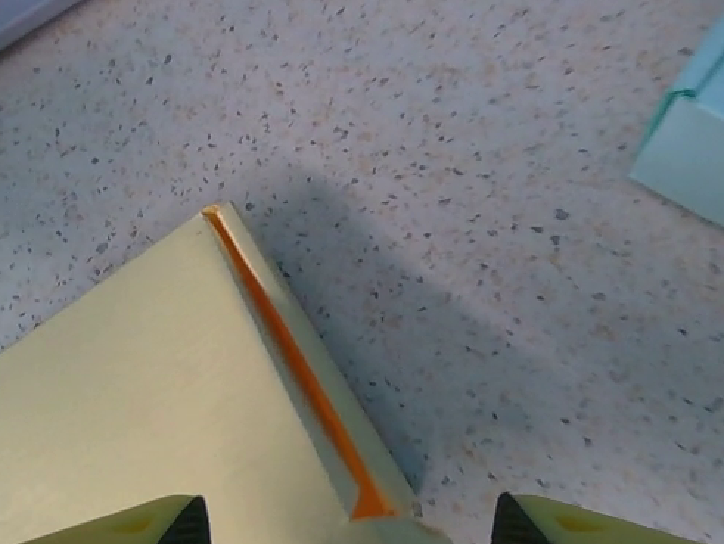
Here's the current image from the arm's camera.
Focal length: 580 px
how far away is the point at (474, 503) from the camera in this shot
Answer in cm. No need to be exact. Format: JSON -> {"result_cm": 17}
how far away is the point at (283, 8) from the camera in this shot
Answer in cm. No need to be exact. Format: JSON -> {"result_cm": 24}
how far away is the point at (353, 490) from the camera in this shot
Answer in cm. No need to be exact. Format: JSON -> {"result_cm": 13}
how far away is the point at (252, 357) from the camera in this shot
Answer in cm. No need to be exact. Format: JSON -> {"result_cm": 14}
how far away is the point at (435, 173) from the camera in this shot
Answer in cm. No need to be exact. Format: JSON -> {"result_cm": 21}
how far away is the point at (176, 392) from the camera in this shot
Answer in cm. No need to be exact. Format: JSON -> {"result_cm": 15}
